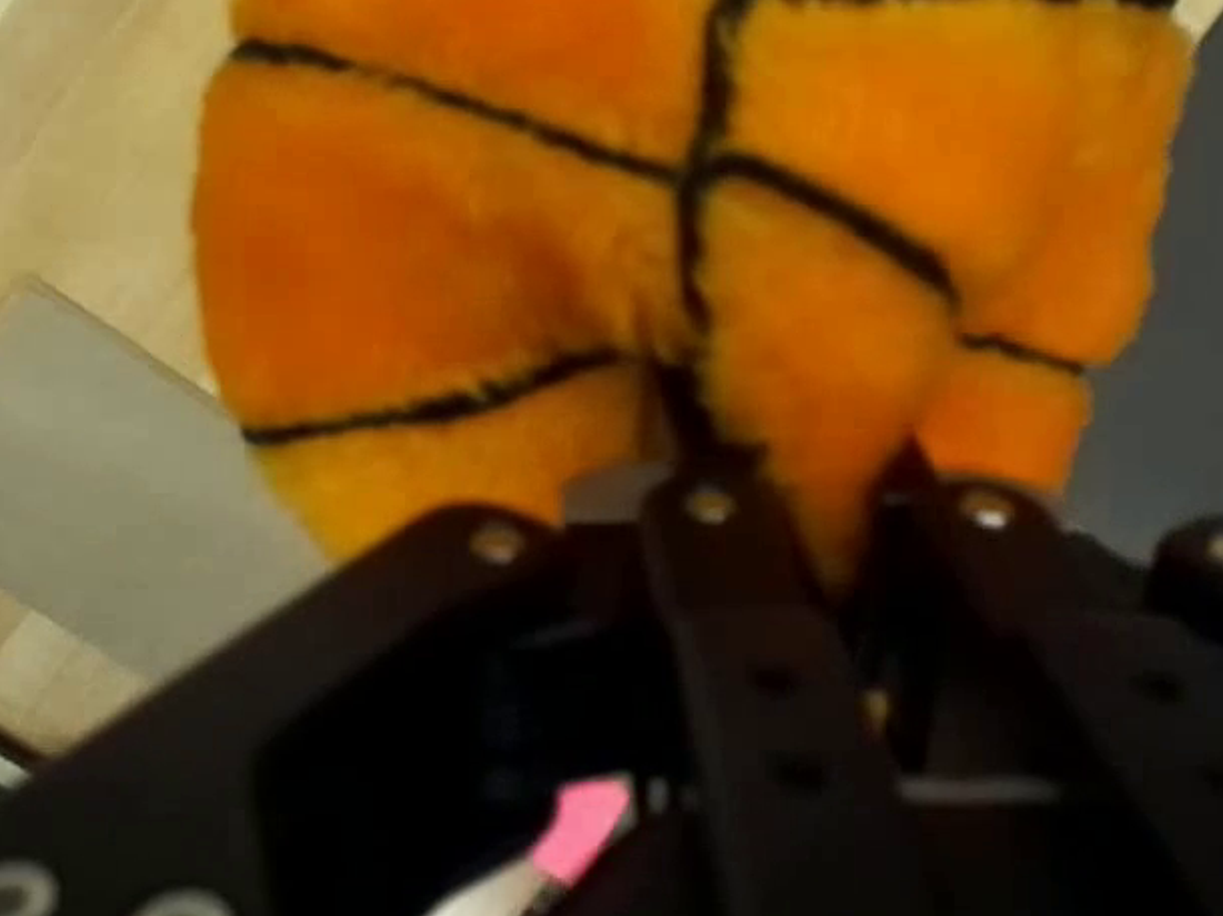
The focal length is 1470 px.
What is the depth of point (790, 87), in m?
0.136
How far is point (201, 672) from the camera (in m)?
0.102
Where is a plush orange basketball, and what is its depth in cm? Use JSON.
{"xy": [702, 81], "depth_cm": 13.8}
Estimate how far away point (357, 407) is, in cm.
15.3
